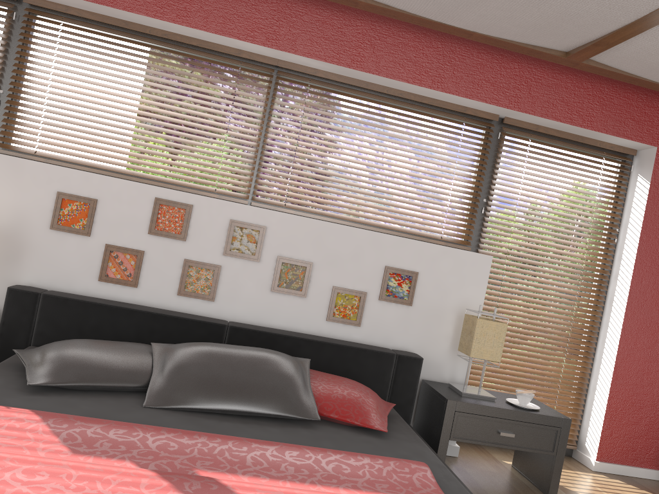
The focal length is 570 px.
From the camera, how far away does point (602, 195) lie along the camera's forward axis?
3788mm

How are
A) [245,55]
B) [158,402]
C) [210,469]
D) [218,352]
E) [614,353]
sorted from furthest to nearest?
[614,353]
[245,55]
[218,352]
[158,402]
[210,469]

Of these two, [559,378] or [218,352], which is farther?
[559,378]

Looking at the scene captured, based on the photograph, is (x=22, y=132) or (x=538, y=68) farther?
(x=538, y=68)

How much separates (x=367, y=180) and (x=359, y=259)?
0.57m

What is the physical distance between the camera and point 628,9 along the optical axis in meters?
2.53

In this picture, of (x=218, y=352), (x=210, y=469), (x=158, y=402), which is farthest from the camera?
(x=218, y=352)

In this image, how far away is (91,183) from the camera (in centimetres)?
299

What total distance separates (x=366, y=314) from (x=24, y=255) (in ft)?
6.06

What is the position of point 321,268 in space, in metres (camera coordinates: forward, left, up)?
(3.20, 0.05, -0.12)

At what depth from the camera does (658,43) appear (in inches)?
110

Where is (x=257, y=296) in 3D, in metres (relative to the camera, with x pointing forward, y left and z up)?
(3.15, 0.40, -0.27)

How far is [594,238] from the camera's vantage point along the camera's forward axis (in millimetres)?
3772

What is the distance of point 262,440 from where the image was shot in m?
2.00

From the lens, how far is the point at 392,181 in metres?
3.54

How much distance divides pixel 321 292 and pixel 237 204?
677 mm

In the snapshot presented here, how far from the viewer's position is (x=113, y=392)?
7.58 ft

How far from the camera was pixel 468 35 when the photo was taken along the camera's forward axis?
3150 mm

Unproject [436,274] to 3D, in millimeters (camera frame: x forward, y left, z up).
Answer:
(3317, -623, -163)

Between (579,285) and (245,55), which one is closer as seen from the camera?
(245,55)

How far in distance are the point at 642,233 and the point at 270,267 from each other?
7.82ft

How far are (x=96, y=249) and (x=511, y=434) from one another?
7.76 ft

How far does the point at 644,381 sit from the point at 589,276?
74 cm
